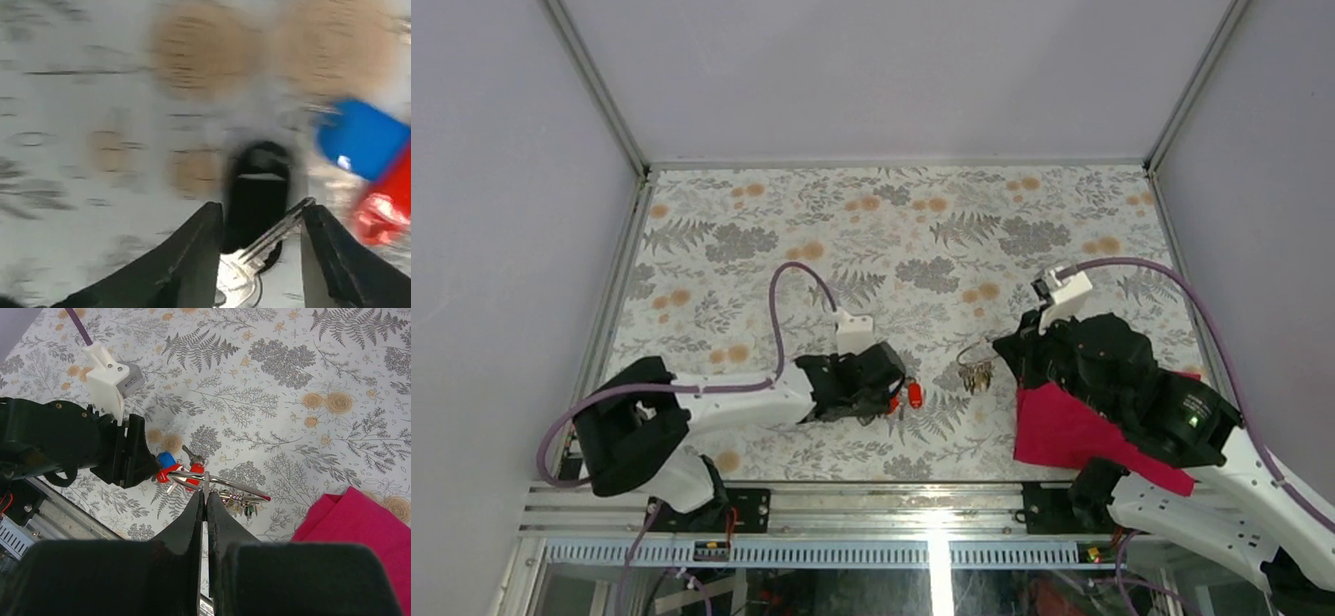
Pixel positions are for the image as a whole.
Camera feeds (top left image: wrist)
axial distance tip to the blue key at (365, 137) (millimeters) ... 21
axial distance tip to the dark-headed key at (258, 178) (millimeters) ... 11
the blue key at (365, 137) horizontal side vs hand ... right
